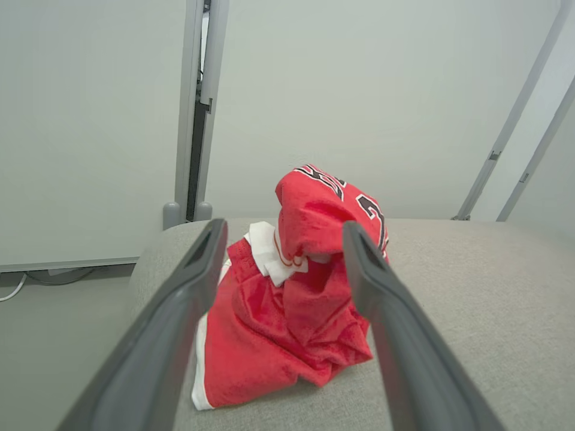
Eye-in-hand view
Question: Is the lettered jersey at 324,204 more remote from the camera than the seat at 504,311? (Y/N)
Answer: N

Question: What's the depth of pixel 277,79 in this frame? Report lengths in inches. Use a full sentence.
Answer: From the lens, pixel 277,79 is about 26.5in away.

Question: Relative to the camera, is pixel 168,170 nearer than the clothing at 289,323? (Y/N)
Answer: N

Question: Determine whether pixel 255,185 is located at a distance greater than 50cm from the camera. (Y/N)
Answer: Y

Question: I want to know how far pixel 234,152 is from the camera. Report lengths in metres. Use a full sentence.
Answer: Measured from the camera, pixel 234,152 is 0.725m away.

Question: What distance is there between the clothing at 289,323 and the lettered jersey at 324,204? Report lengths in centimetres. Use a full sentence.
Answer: Going straight from the clothing at 289,323 to the lettered jersey at 324,204 covers 9.3cm.

